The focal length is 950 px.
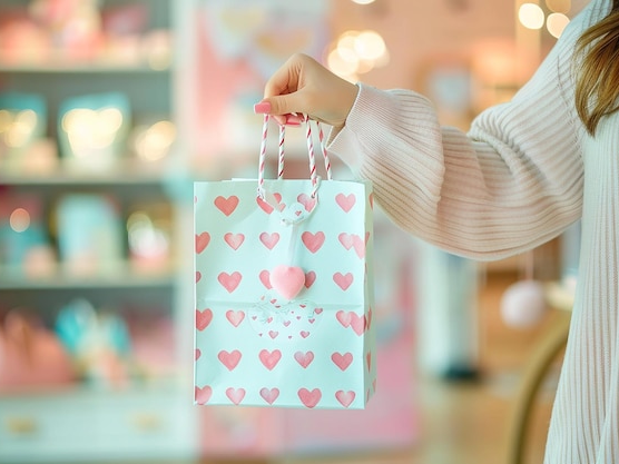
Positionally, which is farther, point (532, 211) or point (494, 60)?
point (494, 60)

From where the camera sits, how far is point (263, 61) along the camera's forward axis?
3.32 m

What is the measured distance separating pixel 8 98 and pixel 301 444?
1634mm

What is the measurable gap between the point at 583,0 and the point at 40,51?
252 cm

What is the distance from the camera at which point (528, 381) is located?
2329mm

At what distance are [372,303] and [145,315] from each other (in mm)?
2661

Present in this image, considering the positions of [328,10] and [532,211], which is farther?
[328,10]

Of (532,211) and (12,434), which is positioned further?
(12,434)

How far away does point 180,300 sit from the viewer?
11.2ft

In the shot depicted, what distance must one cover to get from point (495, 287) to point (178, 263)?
16.1ft

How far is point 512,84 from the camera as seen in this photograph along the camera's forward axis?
454 cm

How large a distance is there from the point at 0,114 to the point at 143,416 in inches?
47.0

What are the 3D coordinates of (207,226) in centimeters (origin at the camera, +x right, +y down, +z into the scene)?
(-11, -1, 101)

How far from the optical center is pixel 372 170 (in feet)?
3.45

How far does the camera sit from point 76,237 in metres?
3.42

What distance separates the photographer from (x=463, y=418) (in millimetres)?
3939

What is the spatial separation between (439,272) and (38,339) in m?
2.31

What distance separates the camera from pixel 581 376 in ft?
3.38

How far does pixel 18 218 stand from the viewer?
3.42m

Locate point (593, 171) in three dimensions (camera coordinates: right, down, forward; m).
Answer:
(0.31, -0.07, 1.05)

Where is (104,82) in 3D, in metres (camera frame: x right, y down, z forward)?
(-0.78, -0.57, 3.61)
